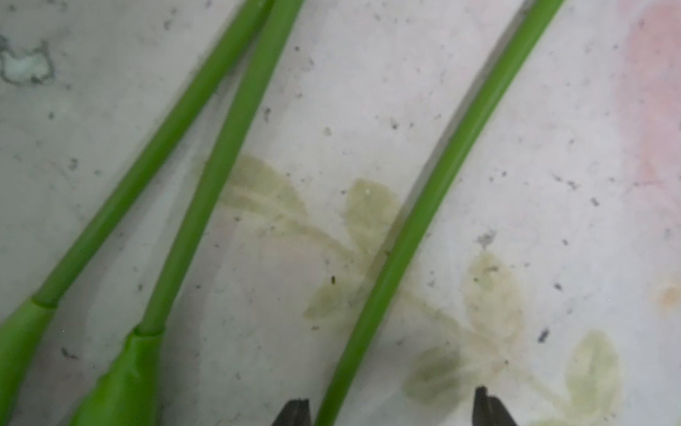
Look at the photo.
Report the depth value at the spot at (540, 49). Measure in mm. 83 millimetres
Is the spot at (359, 223) at less than 46 millimetres from the camera? no
What's the z-distance of the spot at (179, 414) from the camera (mm)? 113 millimetres
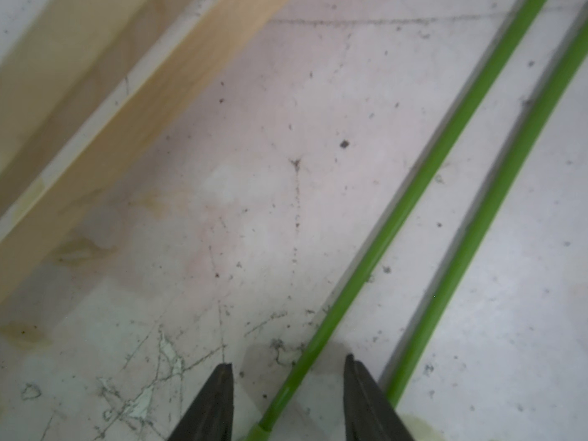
Report the depth value at the floor stems located at (381, 238). Measure in mm. 92 millimetres
Is the spot at (238, 392) at less than 60 millimetres from the camera? no
What's the z-distance of the spot at (235, 228) from the camera (mm)? 99 millimetres
